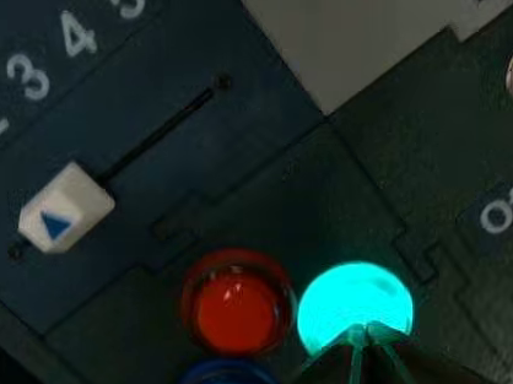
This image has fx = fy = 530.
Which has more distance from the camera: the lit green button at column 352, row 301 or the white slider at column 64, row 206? I think the lit green button.
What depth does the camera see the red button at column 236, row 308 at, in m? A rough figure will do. The depth is 0.14 m.
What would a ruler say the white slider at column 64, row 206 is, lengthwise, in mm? Approximately 20 mm.
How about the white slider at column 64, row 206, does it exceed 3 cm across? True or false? False
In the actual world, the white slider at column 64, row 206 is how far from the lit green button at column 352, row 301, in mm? Somewhere around 76 mm.
